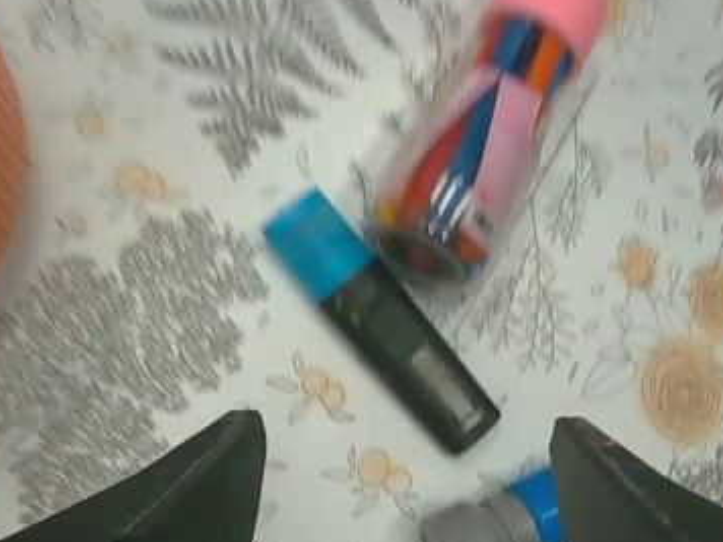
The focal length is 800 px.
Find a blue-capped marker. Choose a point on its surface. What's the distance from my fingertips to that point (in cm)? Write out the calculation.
Where the fingertips would meet: at (405, 432), depth ≈ 14.9 cm
Blue-capped marker: at (321, 252), depth ≈ 27.3 cm
Ahead = object depth - fingertip depth = 27.3 - 14.9 = 12.4 cm
Right of the fingertips ≈ -3.0 cm
Down from the fingertips ≈ -4.6 cm
Total distance = √(ahead² + right² + down²) = √(12.4² + (-3.0)² + (-4.6)²) = 13.6 cm
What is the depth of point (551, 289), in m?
0.31
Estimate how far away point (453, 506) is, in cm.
27.3
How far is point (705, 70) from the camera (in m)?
0.34
